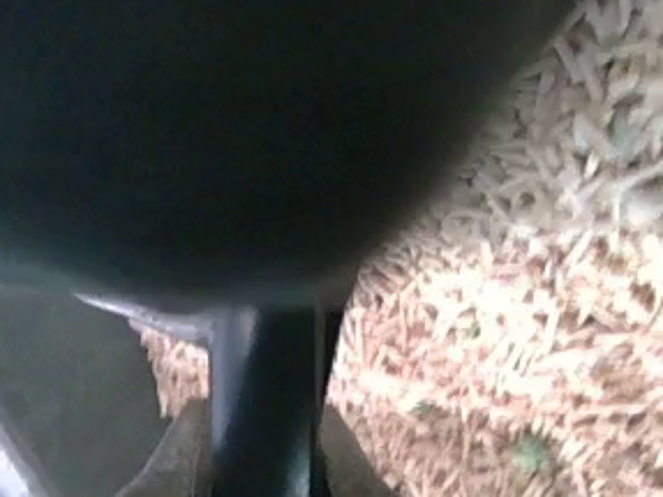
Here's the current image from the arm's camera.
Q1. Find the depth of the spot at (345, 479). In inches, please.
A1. Approx. 4.3 in

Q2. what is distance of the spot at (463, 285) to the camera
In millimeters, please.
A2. Approx. 161 mm

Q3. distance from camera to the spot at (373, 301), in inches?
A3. Approx. 7.1 in

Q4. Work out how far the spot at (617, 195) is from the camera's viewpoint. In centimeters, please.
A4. Approx. 13.0 cm

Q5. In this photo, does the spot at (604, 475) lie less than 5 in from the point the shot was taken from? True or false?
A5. False

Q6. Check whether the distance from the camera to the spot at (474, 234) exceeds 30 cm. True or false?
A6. False

